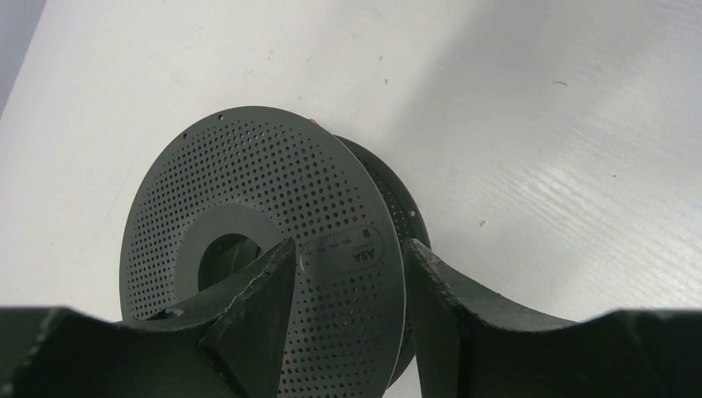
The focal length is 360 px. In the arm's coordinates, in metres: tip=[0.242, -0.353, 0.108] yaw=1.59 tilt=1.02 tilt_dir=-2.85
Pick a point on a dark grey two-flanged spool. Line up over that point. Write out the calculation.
Dark grey two-flanged spool: pixel (254, 176)
Going straight down, the gripper lands at: (364, 251)
Gap right in the picture: about -0.065 m
Gap up in the picture: about 0.039 m
Picture right, in the arm's axes = (cos(yaw), sin(yaw)) = (cos(1.59), sin(1.59)) = (-0.019, 1.000)
Picture up, in the arm's axes = (-sin(yaw), cos(yaw)) = (-1.000, -0.019)
Move = gap right * picture right + gap up * picture up = -0.065 * (-0.019, 1.000) + 0.039 * (-1.000, -0.019) = (-0.038, -0.066) m
Target = tip + move = (0.242, -0.353) + (-0.038, -0.066) = (0.204, -0.419) m
Distance to move = sqrt((-0.038)^2 + (-0.066)^2) = 0.076 m
Lined up to begin with (within 0.02 m)? 0.076 >= 0.02, so no
